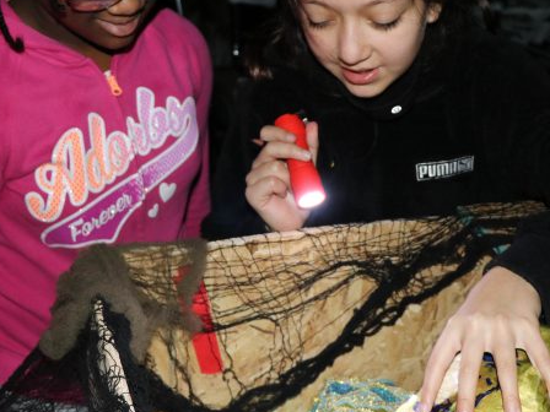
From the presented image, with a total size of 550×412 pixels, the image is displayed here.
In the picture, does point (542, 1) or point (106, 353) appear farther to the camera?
point (542, 1)

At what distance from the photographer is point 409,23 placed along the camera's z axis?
1.03m

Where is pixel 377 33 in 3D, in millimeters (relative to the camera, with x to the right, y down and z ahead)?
(141, -237, 1018)

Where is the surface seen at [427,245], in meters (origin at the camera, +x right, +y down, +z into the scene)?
(0.22, 0.06, 1.09)

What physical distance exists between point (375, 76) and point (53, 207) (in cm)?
52

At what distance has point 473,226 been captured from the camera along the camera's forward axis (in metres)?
1.05

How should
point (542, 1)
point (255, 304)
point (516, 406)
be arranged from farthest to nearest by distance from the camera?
point (542, 1) → point (255, 304) → point (516, 406)

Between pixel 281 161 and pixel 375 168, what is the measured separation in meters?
0.19

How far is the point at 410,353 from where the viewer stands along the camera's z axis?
1.20 metres

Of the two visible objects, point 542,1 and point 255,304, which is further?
point 542,1

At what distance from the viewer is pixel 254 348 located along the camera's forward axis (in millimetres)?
1127

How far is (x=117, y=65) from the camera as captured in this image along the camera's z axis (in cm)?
120

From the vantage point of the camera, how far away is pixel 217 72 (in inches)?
130

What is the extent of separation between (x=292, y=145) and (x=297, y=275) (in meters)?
0.19

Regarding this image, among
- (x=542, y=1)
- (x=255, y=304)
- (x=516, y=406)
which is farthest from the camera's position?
(x=542, y=1)

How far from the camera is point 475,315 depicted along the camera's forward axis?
2.61ft

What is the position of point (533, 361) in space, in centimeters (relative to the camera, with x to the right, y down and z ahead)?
(27, 16, 78)

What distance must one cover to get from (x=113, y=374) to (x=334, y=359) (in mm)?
441

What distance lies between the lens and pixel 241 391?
114 cm

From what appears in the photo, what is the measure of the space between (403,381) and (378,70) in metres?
0.51

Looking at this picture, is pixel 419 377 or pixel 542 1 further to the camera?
pixel 542 1

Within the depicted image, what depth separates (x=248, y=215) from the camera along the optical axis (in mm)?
1258

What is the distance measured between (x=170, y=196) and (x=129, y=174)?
108mm
